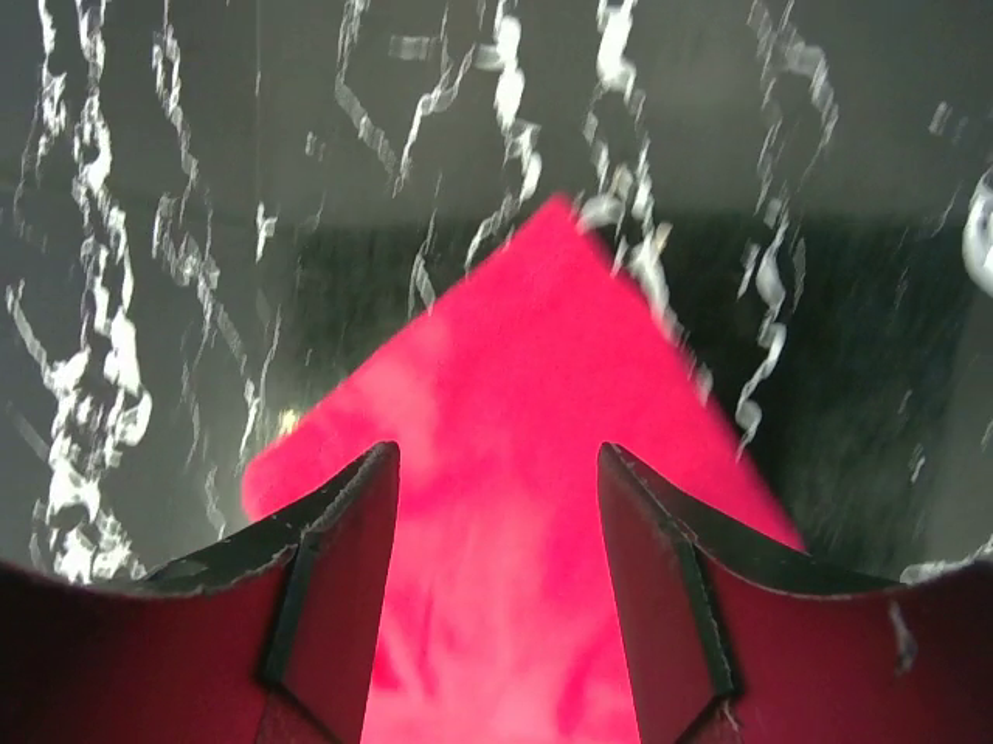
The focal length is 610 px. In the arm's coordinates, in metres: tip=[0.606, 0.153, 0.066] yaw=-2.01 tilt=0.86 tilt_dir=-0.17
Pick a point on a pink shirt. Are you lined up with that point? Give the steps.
Pink shirt: pixel (526, 341)
Spot straight below the gripper: (541, 431)
Error right in the image ≈ -0.005 m
Error up in the image ≈ 0.029 m
Image right, in the arm's axes = (cos(yaw), sin(yaw)) = (cos(-2.01), sin(-2.01)) = (-0.425, -0.905)
Image up, in the arm's axes = (-sin(yaw), cos(yaw)) = (0.905, -0.425)
Move = error right × image right + error up × image up = -0.005 × (-0.425, -0.905) + 0.029 × (0.905, -0.425) = (0.028, -0.008) m
New position = tip + move = (0.606, 0.153) + (0.028, -0.008) = (0.634, 0.145) m
Length of the move = √(0.028² + (-0.008)²) = 0.029 m
Lined up (within 0.02 m)? 0.029 ≥ 0.02, so no
